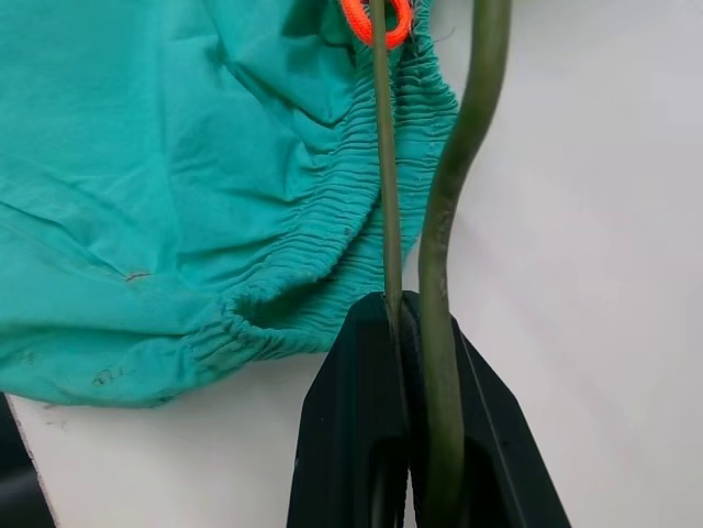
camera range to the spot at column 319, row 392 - 6.6 cm.
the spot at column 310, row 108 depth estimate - 13.8 cm.
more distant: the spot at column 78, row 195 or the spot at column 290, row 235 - The spot at column 78, row 195.
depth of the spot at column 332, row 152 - 13.5 cm.
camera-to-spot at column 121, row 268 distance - 12.3 cm.
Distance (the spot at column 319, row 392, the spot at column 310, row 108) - 10.1 cm.
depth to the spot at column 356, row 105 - 13.0 cm.
